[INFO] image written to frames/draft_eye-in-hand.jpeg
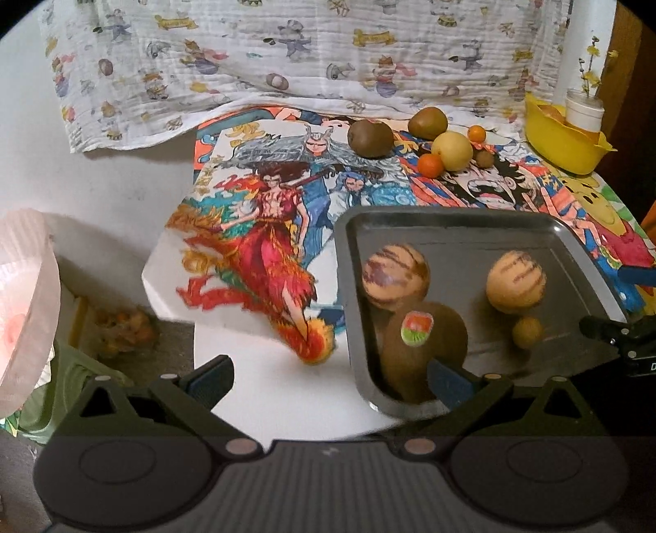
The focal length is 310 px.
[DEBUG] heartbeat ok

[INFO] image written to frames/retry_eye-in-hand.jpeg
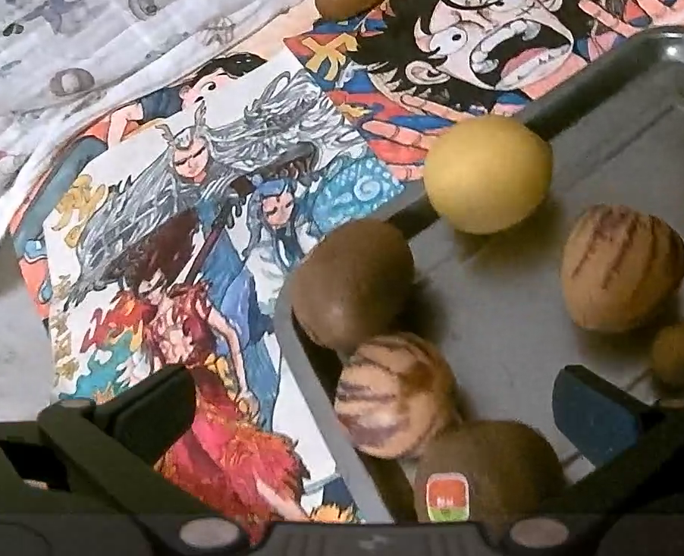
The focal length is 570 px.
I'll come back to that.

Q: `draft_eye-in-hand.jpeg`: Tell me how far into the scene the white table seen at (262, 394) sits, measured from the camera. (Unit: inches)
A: 7.5 in
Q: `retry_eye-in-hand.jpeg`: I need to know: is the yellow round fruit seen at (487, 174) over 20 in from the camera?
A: nope
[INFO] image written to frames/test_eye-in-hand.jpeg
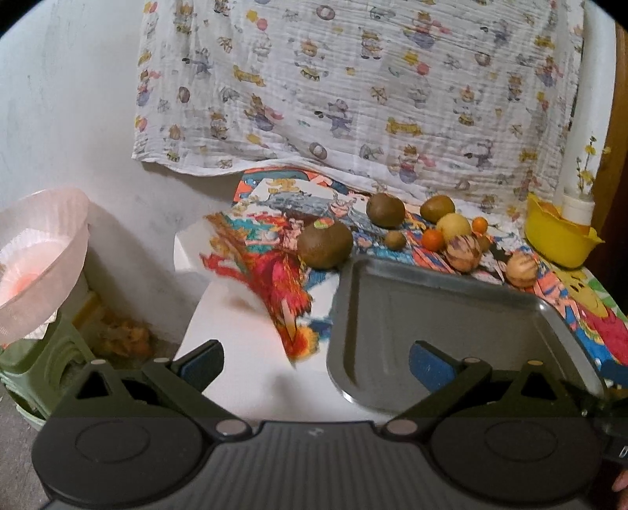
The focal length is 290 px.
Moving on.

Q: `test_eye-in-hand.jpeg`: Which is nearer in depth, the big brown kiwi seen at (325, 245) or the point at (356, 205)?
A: the big brown kiwi seen at (325, 245)
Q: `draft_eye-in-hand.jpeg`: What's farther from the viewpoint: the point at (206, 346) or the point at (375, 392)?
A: the point at (206, 346)
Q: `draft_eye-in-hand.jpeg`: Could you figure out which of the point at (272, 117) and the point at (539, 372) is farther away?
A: the point at (272, 117)
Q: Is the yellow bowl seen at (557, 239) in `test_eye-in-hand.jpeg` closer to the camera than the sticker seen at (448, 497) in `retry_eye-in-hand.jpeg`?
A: nope
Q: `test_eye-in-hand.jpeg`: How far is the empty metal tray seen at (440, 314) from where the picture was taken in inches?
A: 11.1 in
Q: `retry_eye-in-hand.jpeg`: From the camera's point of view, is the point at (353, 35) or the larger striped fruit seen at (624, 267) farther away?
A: the point at (353, 35)
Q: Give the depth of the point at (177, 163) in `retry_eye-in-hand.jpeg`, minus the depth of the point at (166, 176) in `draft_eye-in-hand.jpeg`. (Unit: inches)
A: -4.6 in
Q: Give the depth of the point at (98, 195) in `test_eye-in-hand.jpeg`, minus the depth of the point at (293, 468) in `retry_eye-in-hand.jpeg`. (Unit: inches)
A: 14.0 in
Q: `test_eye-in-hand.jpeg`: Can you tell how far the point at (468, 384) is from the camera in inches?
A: 3.0 in
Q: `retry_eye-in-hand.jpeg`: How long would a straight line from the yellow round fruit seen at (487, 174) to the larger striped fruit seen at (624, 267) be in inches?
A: 3.1 in
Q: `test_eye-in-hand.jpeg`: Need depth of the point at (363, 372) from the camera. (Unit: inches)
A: 8.0 in
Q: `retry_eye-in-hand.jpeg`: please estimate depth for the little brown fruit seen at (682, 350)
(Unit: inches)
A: 7.3 in
